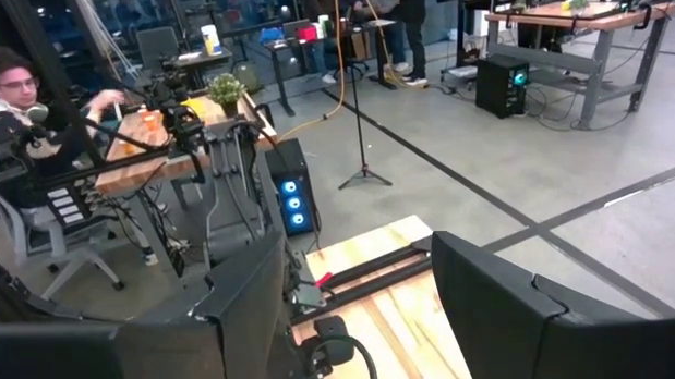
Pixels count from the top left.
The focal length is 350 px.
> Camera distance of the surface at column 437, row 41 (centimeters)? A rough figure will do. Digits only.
552
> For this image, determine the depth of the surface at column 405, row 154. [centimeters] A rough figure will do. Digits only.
307
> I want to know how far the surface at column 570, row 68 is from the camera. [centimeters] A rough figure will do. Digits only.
291
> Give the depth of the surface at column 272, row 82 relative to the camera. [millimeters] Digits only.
4925
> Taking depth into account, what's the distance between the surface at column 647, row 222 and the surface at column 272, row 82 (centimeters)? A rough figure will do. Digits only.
428
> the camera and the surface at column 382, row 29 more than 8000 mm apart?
no
